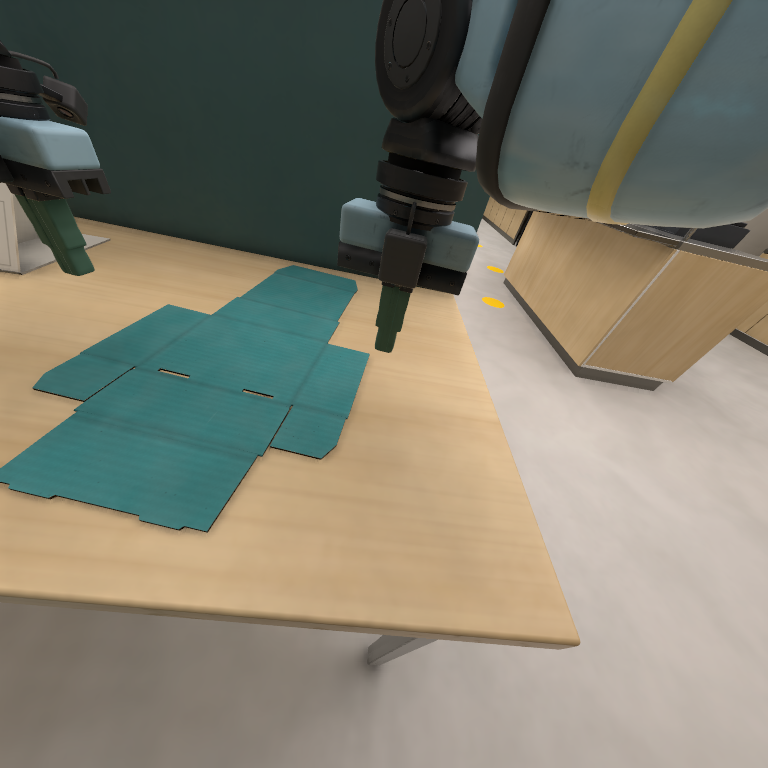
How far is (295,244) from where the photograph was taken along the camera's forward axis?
0.625m

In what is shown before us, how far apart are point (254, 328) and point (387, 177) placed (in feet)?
1.001

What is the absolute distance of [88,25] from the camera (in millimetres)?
429

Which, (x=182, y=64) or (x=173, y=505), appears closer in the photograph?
(x=173, y=505)

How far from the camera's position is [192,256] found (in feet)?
1.869

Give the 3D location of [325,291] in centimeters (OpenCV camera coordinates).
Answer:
(-11.8, -18.7, 55.7)

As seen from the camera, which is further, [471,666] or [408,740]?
[471,666]

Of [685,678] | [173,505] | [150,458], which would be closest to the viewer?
[173,505]

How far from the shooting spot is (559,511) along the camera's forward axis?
113.3 cm

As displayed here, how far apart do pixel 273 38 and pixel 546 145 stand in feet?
1.954

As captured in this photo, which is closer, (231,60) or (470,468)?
(470,468)

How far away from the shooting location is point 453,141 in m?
0.181

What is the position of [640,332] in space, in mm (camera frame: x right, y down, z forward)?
(1611, -323, 1729)

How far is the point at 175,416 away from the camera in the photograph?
0.917 feet

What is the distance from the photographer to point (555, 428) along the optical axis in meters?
1.515

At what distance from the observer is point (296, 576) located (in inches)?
7.97

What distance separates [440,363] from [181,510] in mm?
366

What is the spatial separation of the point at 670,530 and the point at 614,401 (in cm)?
89.4

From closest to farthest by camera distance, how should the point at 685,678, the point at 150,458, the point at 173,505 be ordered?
the point at 173,505 < the point at 150,458 < the point at 685,678

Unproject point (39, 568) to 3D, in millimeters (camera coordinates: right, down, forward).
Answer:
(-225, 121, 180)

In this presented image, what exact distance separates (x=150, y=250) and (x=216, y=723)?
1.004 metres

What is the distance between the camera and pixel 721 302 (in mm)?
1585

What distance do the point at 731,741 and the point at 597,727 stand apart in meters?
0.378
